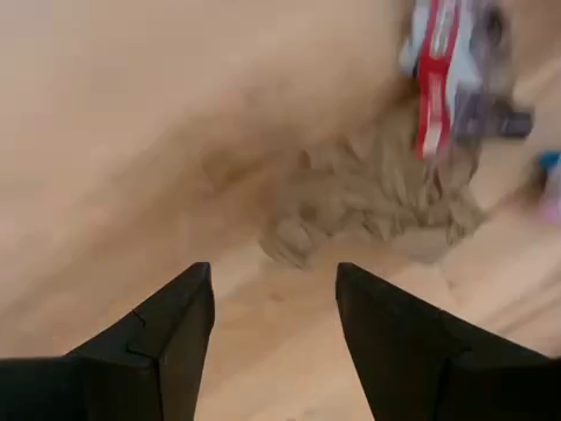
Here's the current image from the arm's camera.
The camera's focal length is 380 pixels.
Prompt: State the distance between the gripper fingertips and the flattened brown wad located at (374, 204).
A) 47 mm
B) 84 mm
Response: B

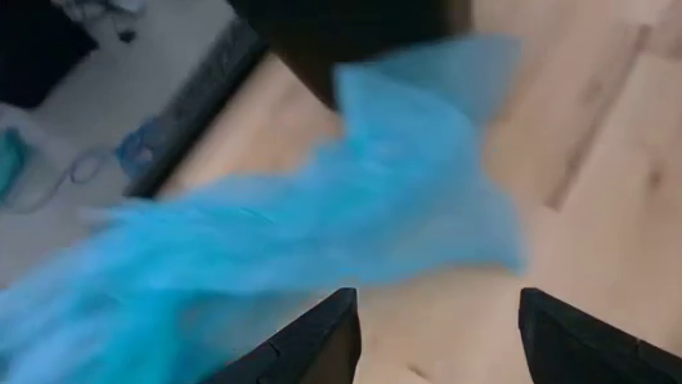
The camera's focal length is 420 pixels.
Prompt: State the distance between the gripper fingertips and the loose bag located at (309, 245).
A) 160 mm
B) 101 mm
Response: A

